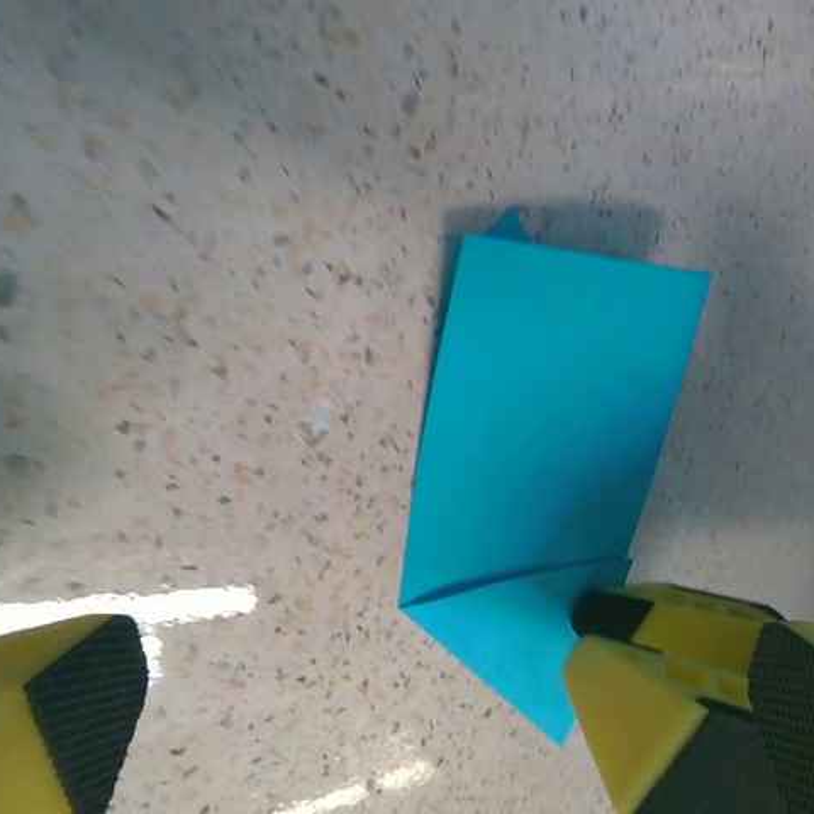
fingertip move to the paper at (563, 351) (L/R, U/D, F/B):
right: 3 cm; up: 0 cm; forward: 11 cm
